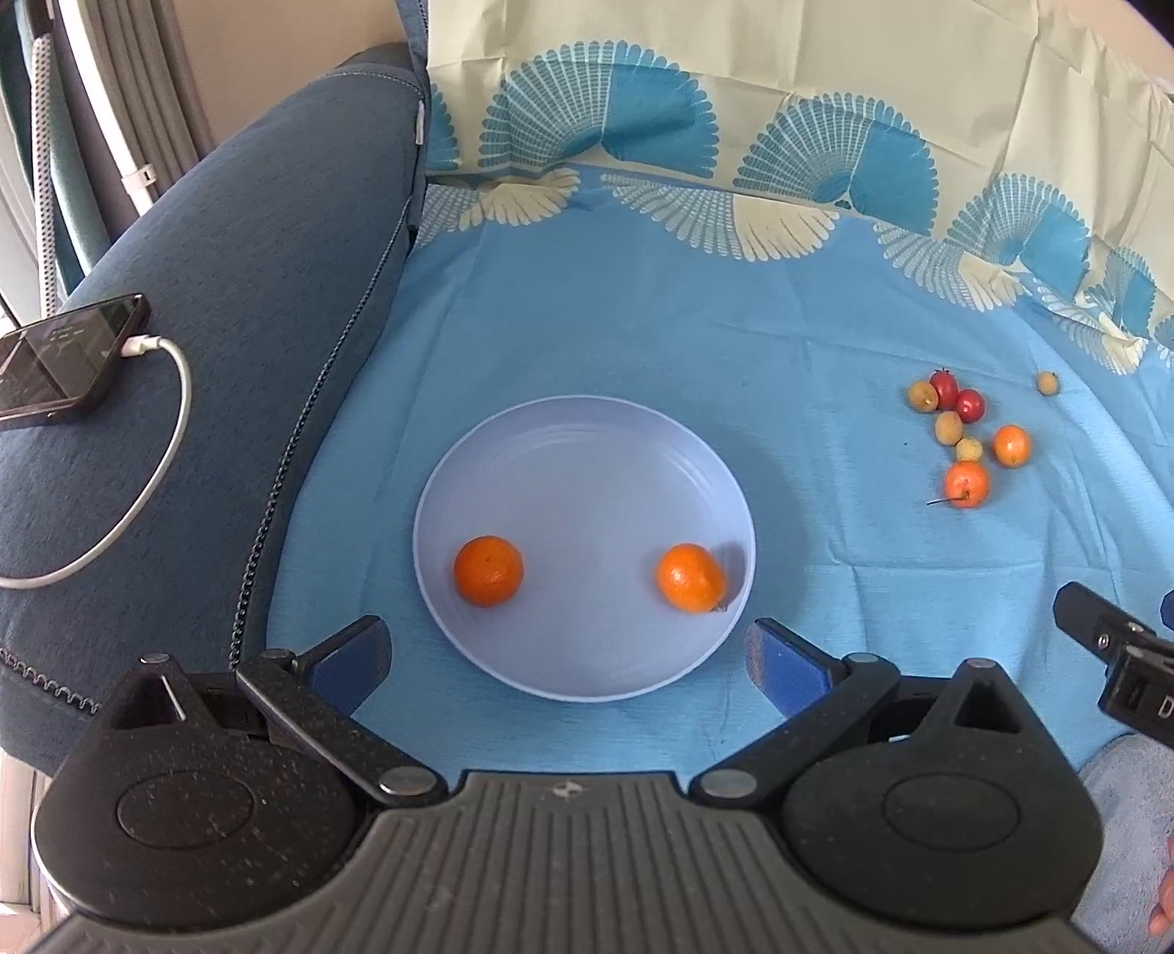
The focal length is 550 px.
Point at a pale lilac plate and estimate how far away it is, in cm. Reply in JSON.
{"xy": [587, 439], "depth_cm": 36.1}
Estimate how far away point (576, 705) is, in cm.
28.0
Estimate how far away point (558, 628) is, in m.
0.298
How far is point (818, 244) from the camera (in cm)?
51.1
